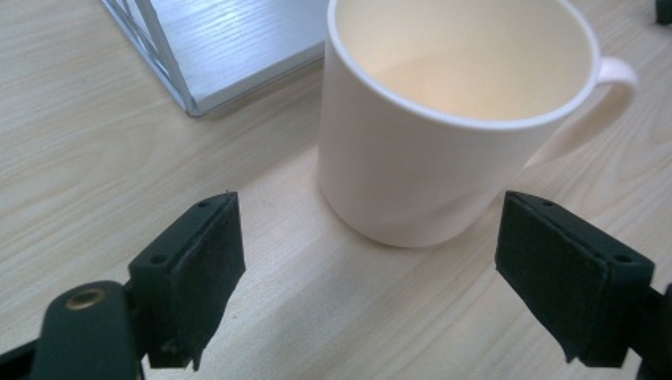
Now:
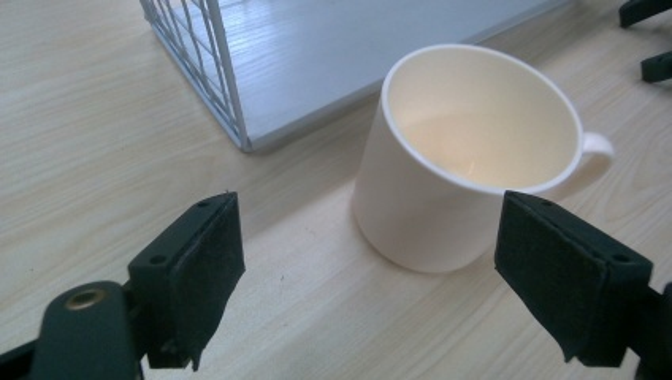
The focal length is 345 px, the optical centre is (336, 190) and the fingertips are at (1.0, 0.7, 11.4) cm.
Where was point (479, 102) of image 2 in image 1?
[465, 34]
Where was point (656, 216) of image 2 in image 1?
out of view
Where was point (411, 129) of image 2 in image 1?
[382, 76]
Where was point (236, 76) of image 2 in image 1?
[182, 29]
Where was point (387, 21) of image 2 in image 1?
out of view
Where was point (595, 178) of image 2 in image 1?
[608, 122]
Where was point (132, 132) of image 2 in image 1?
[59, 98]
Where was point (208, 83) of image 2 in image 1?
[147, 39]
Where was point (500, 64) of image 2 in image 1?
out of view
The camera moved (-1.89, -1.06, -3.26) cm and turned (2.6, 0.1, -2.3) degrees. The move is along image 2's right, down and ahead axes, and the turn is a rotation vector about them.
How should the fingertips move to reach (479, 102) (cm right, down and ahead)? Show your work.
In image 1: (465, 34)
Lens distortion: small
With the camera's turn undone = (465, 34) rotated by (-2.6, -0.1, 2.3) degrees = (468, 58)
Disparity in y = 58 - 102 = -44 px
Pixels from centre = 58 - 190 = -132 px
Depth = (focal length × move down - pixels from centre × move ahead) / disparity = (345 × (-1.06) - (-132) × (-3.26)) / (-44) = (-365.7 - 430.32) / (-44) = -796.02 / (-44) = 18.1 cm
Right of the camera = (x - centre x) × depth / focal length = (479 - 336) × 18.1 / 345 = 7.5 cm
Down from the camera = (y - centre y) × depth / focal length = (102 - 190) × 18.1 / 345 = -4.6 cm
Offset = (right, down, depth) - fingertips = (7.5, -4.6, 18.1) - (1.0, 0.7, 11.4) = (6.5, -5.3, 6.7) cm
Between the fingers? no
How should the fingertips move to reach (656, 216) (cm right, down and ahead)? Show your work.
In image 1: out of view, so can't triangulate
Depth ≈ 23.1 cm
Right of the camera ≈ 21.7 cm
Down from the camera ≈ 1.7 cm
Offset = (right, down, depth) - fingertips = (21.7, 1.7, 23.1) - (1.0, 0.7, 11.4) = (20.7, 1.0, 11.7) cm
Between the fingers? no
